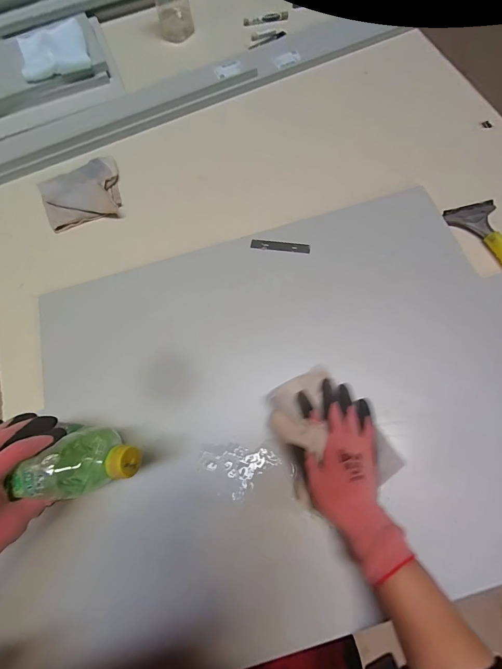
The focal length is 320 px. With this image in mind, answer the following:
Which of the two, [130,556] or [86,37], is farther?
[86,37]

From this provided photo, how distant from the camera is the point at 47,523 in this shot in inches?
16.07

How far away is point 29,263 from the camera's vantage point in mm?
594

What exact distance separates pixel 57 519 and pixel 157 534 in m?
0.130

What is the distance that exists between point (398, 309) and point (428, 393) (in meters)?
0.165

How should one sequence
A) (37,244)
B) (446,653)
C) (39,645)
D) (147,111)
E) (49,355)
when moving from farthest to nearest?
(147,111)
(37,244)
(49,355)
(39,645)
(446,653)

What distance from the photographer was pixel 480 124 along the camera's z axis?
0.632 meters

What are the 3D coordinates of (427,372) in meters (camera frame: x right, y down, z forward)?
(0.325, 0.069, 0.591)

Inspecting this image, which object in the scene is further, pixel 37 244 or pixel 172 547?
pixel 37 244

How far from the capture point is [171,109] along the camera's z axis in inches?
27.11

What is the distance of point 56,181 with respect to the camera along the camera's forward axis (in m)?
0.639

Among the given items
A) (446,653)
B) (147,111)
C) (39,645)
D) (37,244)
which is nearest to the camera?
(446,653)

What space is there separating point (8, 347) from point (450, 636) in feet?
2.247

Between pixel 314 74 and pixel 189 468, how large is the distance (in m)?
0.818

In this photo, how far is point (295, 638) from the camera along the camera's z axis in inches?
13.60

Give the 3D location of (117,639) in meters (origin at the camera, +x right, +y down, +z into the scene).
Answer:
(-0.154, 0.350, 0.368)

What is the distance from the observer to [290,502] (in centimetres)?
39.6

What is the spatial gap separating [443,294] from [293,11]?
2.695 feet

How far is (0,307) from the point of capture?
0.586 m

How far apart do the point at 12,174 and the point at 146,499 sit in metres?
0.714

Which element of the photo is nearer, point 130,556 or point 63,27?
point 130,556

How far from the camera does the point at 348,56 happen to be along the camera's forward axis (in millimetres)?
706

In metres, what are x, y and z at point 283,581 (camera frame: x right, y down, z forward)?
(0.038, 0.284, 0.367)
